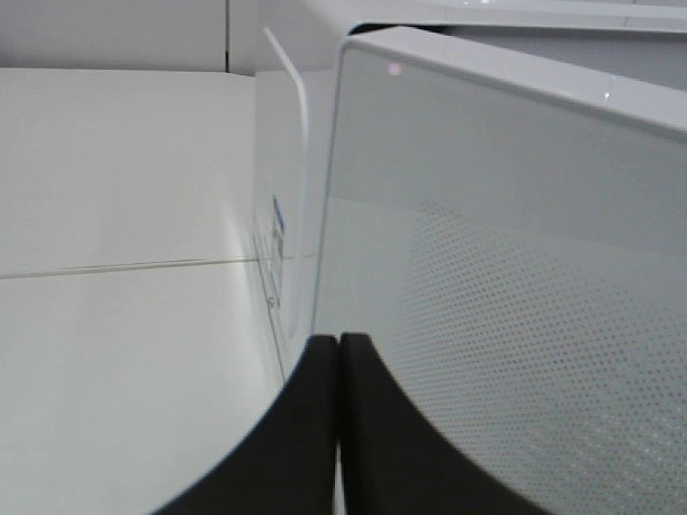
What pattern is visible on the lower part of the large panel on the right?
Dots
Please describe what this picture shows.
The picture shows a close view of pale, smooth panels, including a large angled one on the right, with a dark gripper at the bottom edge.
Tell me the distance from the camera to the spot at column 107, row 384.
35.6 cm.
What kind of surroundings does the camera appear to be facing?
Plain, pale panels
